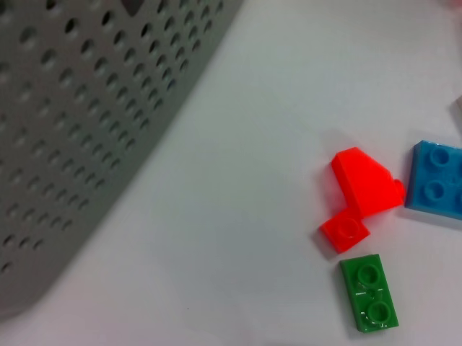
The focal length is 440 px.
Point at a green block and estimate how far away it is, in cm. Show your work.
Location: (368, 293)
Edge pixels: (349, 299), (388, 288)
Apparent size = √((388 - 349)² + (299 - 288)²) = 41 px
Physical size ≈ 1.7 cm
Distance from the camera = focal length · physical size / apparent size = 440 · 1.7 / 41 = 18.2 cm
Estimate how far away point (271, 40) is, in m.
0.23
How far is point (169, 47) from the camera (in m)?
0.17
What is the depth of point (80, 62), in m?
0.12
